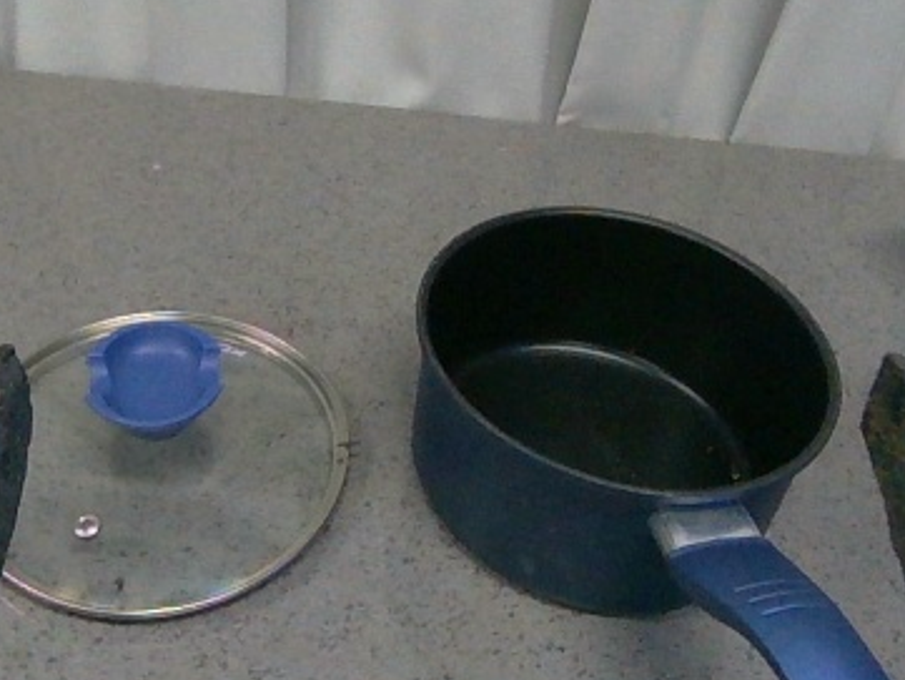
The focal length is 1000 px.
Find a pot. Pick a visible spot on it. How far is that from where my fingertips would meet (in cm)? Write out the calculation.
Where the fingertips would meet: pixel (448, 383), depth ≈ 10.2 cm
Pot: pixel (630, 392), depth ≈ 49.1 cm
Forward = object depth - fingertip depth = 49.1 - 10.2 = 38.9 cm
Right of the fingertips ≈ 12.9 cm
Down from the fingertips ≈ 7.6 cm
Distance = √(forward² + right² + down²) = √(38.9² + 12.9² + 7.6²) = 41.7 cm
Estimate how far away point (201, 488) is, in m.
0.434
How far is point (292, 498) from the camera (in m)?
0.433
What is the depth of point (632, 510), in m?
0.345
